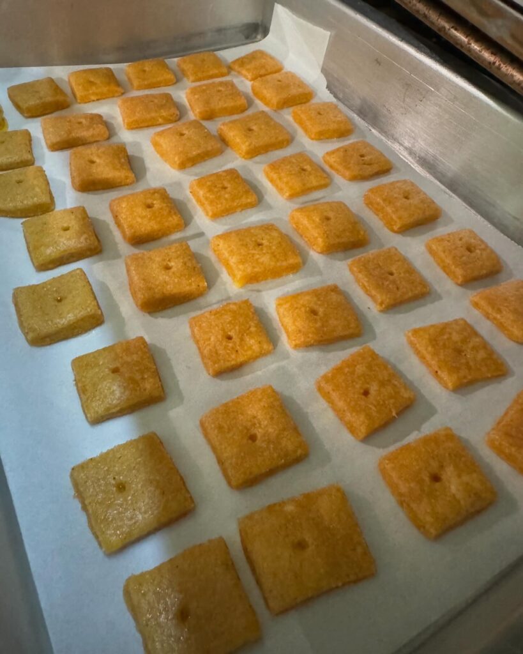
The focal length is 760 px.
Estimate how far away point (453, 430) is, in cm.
18.6
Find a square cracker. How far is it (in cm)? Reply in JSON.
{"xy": [305, 547], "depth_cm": 16.5}
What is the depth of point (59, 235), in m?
0.213
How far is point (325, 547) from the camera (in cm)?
16.4
